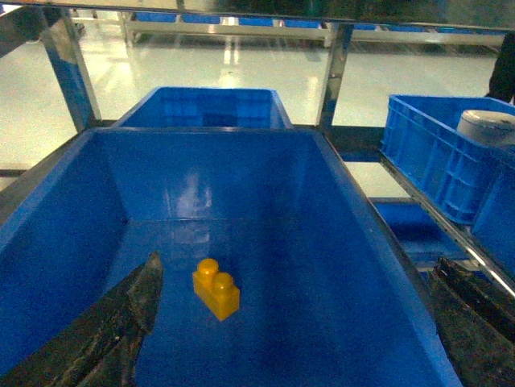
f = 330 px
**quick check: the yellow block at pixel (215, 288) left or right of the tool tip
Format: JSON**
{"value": "left"}

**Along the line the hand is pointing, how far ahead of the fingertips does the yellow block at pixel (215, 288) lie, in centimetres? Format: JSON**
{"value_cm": 21}

